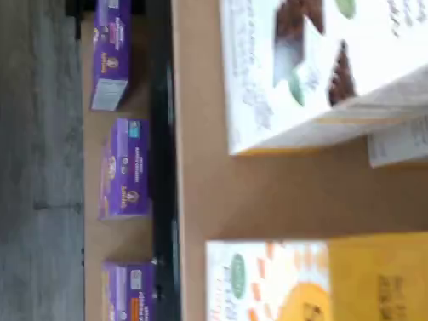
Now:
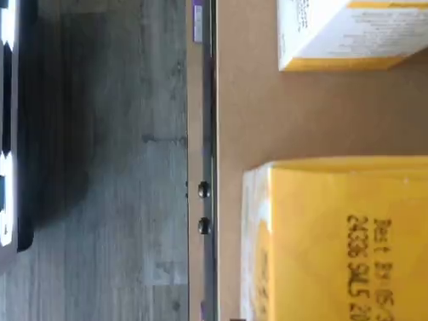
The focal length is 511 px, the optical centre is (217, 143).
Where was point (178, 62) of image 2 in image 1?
[72, 129]
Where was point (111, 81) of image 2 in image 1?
[0, 148]
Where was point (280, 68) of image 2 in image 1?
[231, 153]
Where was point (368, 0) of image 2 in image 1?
[327, 117]
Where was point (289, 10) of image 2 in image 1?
[246, 111]
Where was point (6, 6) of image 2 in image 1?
out of view
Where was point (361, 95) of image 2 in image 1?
[293, 174]
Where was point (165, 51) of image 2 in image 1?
[59, 118]
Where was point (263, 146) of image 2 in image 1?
[221, 218]
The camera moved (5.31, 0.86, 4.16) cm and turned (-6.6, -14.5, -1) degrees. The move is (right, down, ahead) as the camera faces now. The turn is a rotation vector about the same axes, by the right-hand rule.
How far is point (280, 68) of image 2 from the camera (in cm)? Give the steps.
Same point in image 1: (231, 153)
Lens distortion: small
With the camera's turn undone = (231, 153) rotated by (6.6, 14.5, 1) degrees = (365, 94)
Shift in x = 365 - 280 = 85 px
Pixels from centre = 365 - 217 = 148 px
Depth = (focal length * move right - pixels from centre * move ahead) / shift = (511 * 5.31 - 148 * 4.16) / 85 = (2713.41 - 615.68) / 85 = 2097.73 / 85 = 24.7 cm
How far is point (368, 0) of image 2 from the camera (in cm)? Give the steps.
Same point in image 1: (327, 117)
Lens distortion: small
With the camera's turn undone = (327, 117) rotated by (6.6, 14.5, 1) degrees = (477, 55)
Shift in x = 477 - 368 = 109 px
Pixels from centre = 477 - 217 = 260 px
Depth = (focal length * move right - pixels from centre * move ahead) / shift = (511 * 5.31 - 260 * 4.16) / 109 = (2713.41 - 1081.6) / 109 = 1631.81 / 109 = 15.0 cm
